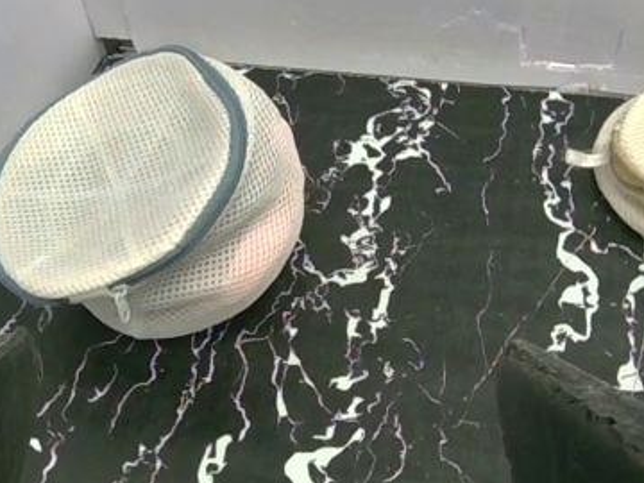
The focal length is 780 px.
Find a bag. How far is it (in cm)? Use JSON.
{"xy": [144, 199], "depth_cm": 41.4}
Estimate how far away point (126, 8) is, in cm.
67.9
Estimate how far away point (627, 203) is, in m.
0.496
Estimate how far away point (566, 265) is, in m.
0.486
